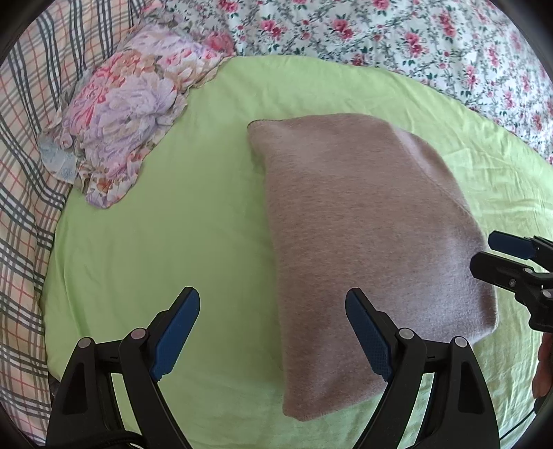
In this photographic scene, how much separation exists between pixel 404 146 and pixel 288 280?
7.93 inches

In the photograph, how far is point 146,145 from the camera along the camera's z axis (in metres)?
0.307

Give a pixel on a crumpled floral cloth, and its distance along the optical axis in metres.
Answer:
(131,104), 0.259 metres

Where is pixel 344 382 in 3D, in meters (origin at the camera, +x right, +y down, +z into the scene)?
(0.051, 0.108, 0.119)

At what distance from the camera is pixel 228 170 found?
0.856 ft

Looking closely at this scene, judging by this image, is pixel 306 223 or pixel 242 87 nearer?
pixel 306 223

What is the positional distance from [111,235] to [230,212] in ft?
0.583

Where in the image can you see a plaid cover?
(24,180)

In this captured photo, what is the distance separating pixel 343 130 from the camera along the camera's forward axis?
226 millimetres

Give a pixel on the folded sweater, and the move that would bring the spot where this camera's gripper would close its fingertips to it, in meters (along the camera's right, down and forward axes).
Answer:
(363, 225), offset (0.069, -0.040, 0.022)

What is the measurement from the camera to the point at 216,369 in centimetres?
16.0

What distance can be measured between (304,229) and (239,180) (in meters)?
0.132

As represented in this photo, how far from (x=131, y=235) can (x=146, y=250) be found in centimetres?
3.9

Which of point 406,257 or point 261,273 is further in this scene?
point 261,273

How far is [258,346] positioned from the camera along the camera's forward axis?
0.556ft

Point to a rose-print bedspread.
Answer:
(415,38)

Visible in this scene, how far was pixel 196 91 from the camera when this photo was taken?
338 millimetres

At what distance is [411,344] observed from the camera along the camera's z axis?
2.40 inches

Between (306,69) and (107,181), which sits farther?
(306,69)

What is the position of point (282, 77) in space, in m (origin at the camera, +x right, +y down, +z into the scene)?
(0.018, -0.285, 0.316)

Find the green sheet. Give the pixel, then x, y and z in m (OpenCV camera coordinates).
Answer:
[194, 180], at (-0.103, -0.069, 0.261)

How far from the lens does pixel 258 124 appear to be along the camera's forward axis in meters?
0.258
